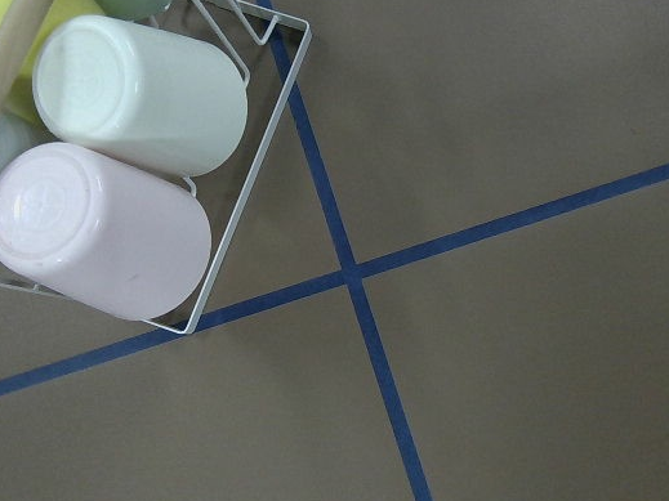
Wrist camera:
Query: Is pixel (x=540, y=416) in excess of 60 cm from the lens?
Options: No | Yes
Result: No
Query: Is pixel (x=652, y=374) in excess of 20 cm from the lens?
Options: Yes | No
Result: Yes
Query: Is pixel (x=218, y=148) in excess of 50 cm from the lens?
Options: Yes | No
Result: No
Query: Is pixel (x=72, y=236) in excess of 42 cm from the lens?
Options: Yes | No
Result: No
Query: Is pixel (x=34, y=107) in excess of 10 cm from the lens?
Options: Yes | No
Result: Yes
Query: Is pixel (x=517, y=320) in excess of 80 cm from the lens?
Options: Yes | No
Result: No
